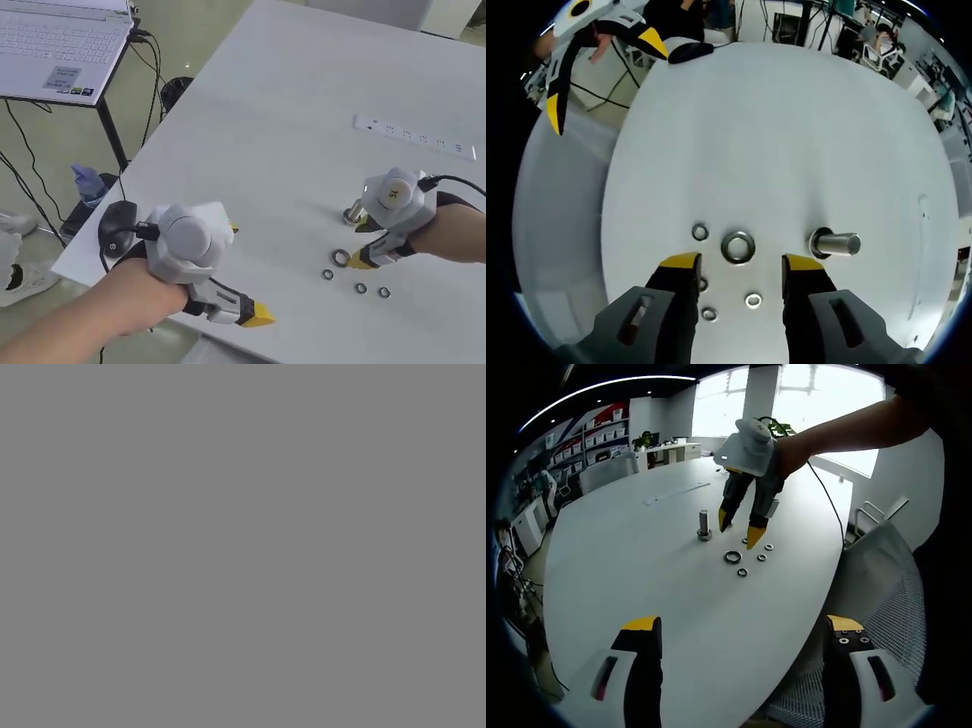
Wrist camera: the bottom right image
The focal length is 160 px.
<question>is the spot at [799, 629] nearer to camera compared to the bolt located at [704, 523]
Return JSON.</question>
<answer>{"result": true}</answer>
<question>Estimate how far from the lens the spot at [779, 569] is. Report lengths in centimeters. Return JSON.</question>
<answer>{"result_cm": 30.3}</answer>
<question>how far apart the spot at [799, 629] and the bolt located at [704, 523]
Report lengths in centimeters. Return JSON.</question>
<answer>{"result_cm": 27.1}</answer>
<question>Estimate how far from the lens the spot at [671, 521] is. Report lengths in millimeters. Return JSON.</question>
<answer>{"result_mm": 401}</answer>
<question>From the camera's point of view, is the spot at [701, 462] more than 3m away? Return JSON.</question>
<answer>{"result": false}</answer>
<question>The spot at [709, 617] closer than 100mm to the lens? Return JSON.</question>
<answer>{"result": false}</answer>
